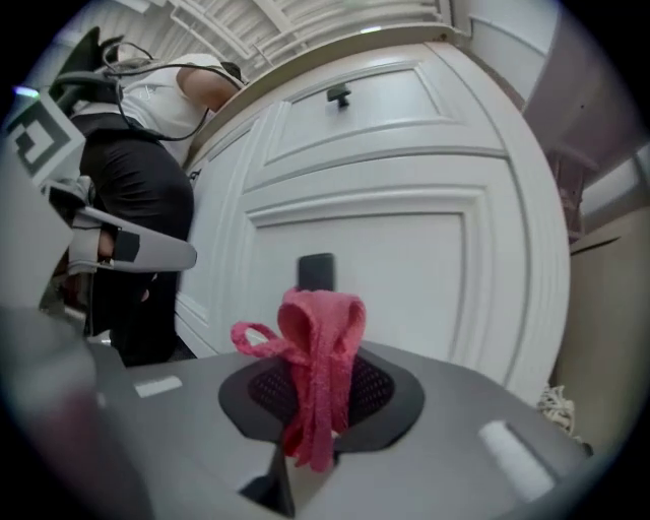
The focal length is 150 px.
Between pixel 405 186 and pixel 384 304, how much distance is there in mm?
85

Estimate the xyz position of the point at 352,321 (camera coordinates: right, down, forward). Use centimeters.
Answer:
(1.5, 3.4, 8.1)

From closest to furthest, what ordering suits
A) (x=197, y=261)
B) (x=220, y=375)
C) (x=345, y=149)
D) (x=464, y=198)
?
(x=220, y=375)
(x=464, y=198)
(x=345, y=149)
(x=197, y=261)

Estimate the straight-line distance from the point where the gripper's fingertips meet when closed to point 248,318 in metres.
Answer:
0.095

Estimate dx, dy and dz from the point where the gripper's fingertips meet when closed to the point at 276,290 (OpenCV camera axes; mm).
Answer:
(-41, -23, 35)

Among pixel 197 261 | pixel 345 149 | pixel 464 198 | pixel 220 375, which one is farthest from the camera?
pixel 197 261

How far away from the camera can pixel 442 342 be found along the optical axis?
0.080 meters

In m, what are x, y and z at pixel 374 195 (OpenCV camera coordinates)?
(0.035, -0.048, 0.107)

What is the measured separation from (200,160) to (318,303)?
0.579 metres

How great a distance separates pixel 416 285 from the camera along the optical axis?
92 millimetres

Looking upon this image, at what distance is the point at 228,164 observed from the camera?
0.243 m

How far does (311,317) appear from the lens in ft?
0.219

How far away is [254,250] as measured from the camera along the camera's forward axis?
16.2cm

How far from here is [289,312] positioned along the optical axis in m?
0.072

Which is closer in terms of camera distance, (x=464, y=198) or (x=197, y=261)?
(x=464, y=198)

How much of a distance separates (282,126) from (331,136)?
0.353ft

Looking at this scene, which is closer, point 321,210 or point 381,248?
point 381,248

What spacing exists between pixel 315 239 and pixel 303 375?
0.099 meters

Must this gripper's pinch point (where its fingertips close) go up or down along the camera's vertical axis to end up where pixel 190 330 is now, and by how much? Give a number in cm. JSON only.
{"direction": "down", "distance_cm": 7.8}

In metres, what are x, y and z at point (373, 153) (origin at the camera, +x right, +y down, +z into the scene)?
(0.039, -0.089, 0.112)

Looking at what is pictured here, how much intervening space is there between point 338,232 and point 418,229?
0.059 metres

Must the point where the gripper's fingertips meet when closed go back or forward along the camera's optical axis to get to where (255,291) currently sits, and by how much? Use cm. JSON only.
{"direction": "forward", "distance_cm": 4.8}

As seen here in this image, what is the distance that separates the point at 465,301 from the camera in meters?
0.077

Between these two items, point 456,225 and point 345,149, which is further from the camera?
point 345,149

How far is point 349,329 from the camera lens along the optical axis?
0.259 feet

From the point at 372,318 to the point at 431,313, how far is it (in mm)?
40

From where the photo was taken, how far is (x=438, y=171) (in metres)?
0.088
